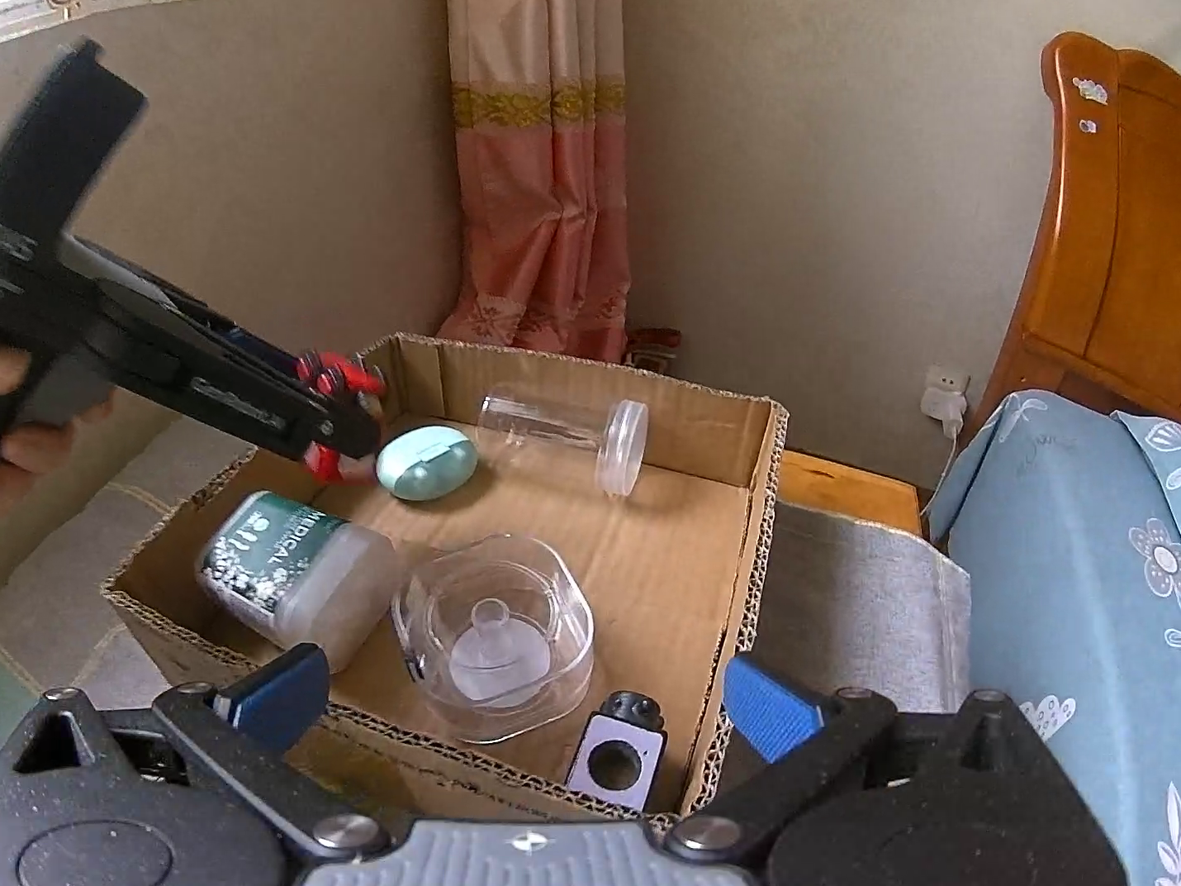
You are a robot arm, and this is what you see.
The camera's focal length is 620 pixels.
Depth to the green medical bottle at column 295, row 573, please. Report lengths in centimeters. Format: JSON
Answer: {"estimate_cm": 25.0}
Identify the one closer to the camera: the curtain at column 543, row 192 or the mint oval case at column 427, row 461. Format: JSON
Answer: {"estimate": "mint oval case"}
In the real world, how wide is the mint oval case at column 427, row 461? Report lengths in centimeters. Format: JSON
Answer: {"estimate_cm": 5.9}
